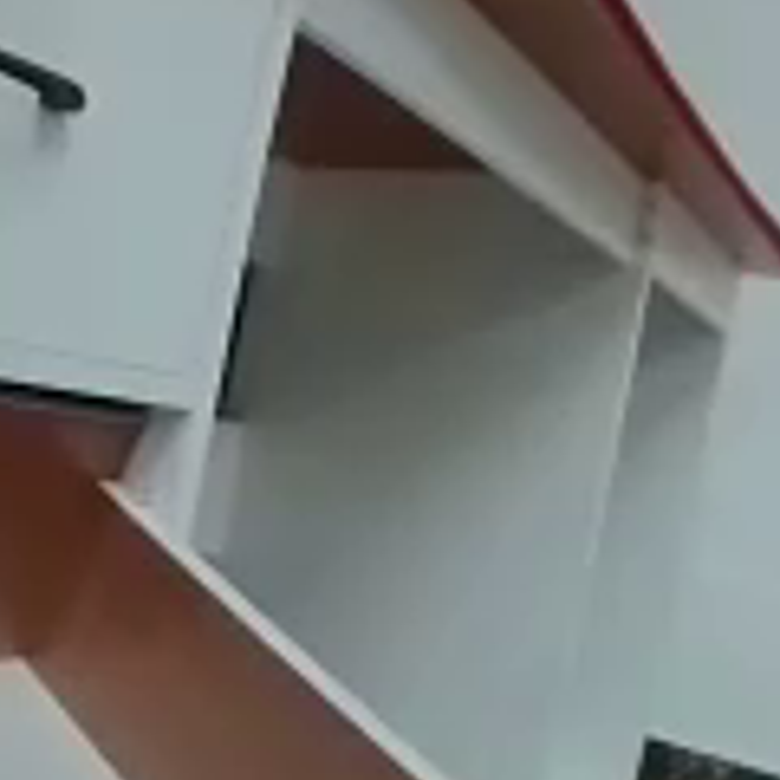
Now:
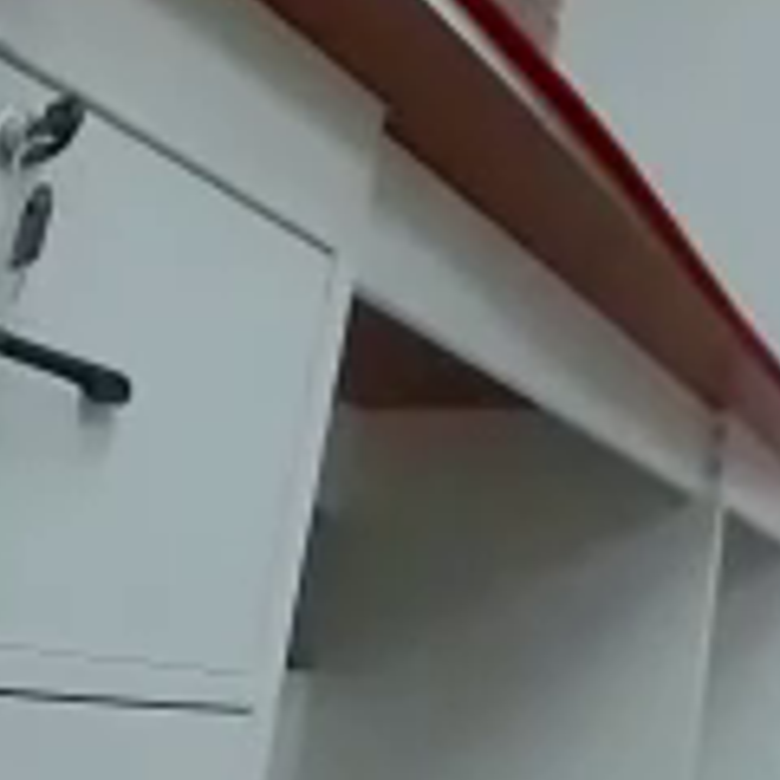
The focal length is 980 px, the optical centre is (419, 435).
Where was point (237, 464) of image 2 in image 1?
[181, 175]
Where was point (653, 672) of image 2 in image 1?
[568, 437]
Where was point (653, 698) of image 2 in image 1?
[569, 453]
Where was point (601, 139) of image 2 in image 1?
out of view
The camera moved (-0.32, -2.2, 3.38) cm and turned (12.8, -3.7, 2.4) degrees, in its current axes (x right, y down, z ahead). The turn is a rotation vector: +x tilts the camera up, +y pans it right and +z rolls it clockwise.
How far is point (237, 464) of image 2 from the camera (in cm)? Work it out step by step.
Match in image 1: (181, 175)
Lens distortion: too large to triangulate
Estimated depth ~ 36.5 cm
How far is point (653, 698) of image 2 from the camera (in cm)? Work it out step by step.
Match in image 1: (569, 453)
Lens distortion: too large to triangulate
Estimated depth ~ 79.7 cm
